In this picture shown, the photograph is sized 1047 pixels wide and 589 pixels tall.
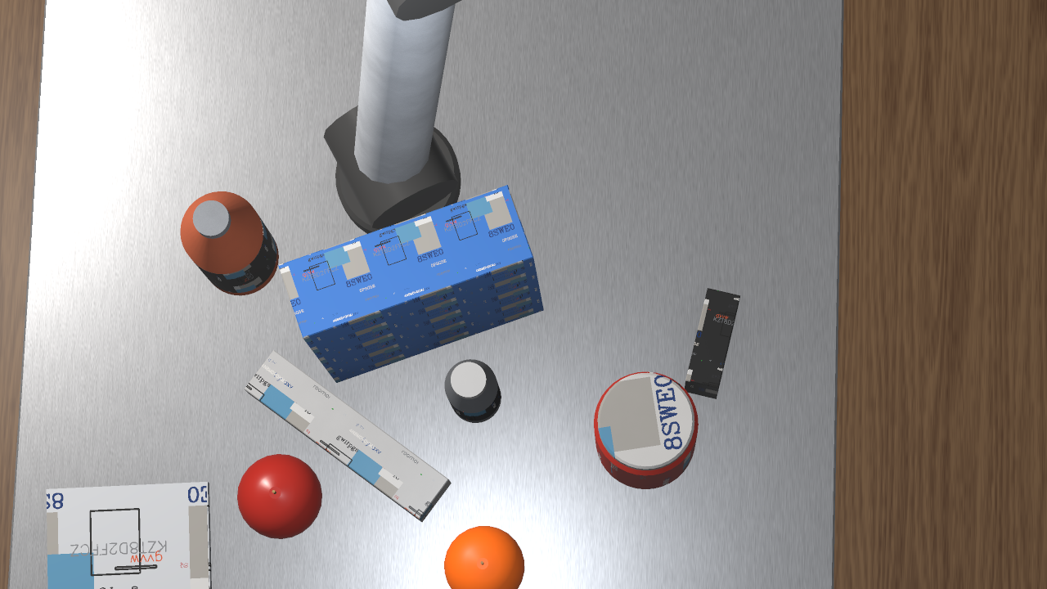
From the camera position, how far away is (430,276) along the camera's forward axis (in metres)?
2.320

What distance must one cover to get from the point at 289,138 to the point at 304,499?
0.336 meters

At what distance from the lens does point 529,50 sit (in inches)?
103.17

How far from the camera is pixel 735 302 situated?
250.3 cm

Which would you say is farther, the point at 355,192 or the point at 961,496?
the point at 961,496

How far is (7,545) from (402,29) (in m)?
1.446

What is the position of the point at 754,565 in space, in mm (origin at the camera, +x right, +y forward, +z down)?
(201, 2537, 236)

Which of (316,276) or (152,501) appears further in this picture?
(152,501)

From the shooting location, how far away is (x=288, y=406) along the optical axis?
254.0 cm

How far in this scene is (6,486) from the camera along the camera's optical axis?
3.342 meters

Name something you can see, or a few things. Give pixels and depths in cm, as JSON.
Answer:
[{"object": "box", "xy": [348, 436], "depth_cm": 253.3}]

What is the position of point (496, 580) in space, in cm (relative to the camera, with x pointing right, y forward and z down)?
(-2.3, 248.3, 24.3)

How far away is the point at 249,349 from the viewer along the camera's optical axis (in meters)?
2.585

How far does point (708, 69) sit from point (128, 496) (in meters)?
0.639

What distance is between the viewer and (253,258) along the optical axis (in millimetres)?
2480

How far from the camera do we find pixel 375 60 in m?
2.164

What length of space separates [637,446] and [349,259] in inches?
11.55
